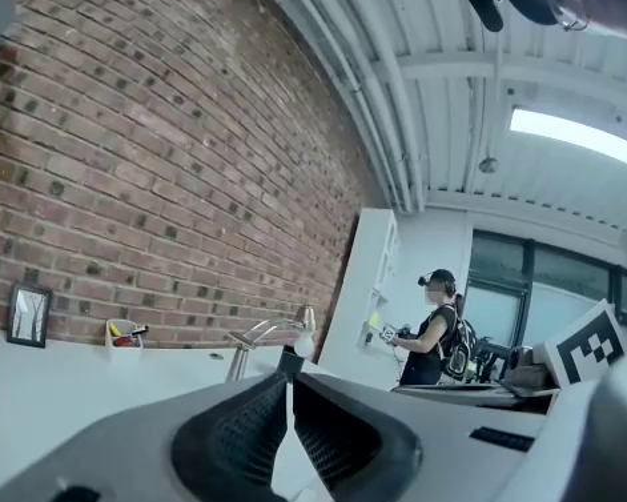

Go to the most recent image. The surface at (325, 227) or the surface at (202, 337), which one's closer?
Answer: Looking at the surface at (202, 337) and the surface at (325, 227), the camera sits closer to the surface at (202, 337).
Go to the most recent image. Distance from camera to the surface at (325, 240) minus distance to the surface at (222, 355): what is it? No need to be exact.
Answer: The offset in depth of the surface at (325, 240) relative to the surface at (222, 355) is 749 mm.
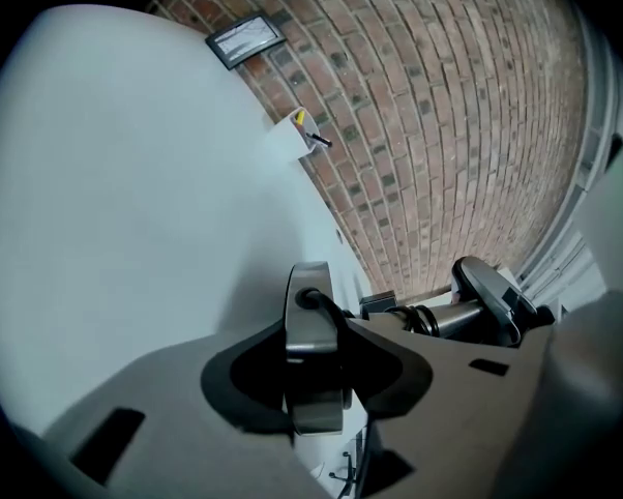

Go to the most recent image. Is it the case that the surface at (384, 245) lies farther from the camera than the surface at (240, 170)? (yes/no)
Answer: Yes
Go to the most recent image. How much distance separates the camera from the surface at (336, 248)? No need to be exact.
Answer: The estimated depth of the surface at (336, 248) from the camera is 464 mm.
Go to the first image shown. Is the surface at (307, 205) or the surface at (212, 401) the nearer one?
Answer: From the camera's viewpoint, the closer of the surface at (307, 205) and the surface at (212, 401) is the surface at (212, 401).
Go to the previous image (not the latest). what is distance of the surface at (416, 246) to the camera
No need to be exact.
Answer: The distance from the camera to the surface at (416, 246) is 2647 mm.
